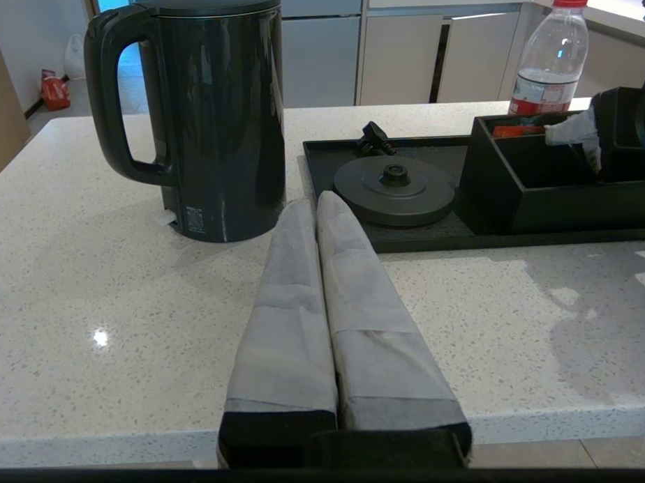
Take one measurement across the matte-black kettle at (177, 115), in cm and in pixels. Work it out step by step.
Physical size ≈ 17.1 cm
Endpoints: (93, 118), (282, 112)
Size in the image = √((282 − 93)² + (118 − 112)²) = 189 px
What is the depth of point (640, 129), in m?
0.374
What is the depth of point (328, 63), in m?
1.842
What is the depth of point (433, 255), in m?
0.459
